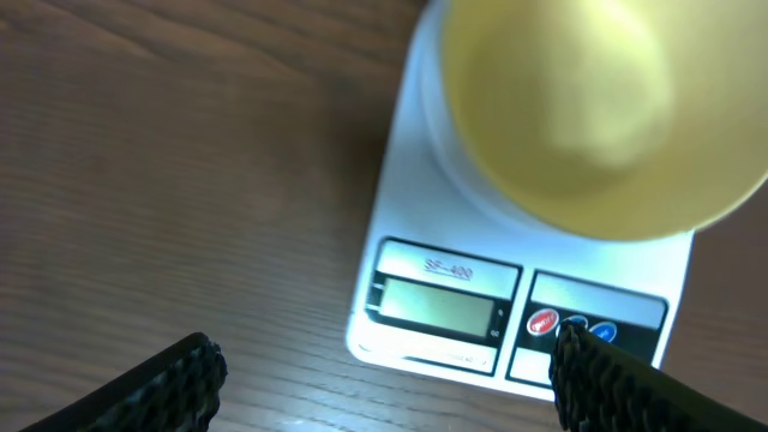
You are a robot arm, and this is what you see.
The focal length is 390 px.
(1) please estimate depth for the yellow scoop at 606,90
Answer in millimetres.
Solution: 167 millimetres
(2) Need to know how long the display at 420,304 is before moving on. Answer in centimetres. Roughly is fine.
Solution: 5 centimetres
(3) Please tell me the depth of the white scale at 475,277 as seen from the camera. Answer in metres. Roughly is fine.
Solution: 0.18 metres
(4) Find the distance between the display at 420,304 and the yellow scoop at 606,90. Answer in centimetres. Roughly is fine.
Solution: 12 centimetres
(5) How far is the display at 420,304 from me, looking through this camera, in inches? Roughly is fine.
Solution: 7 inches
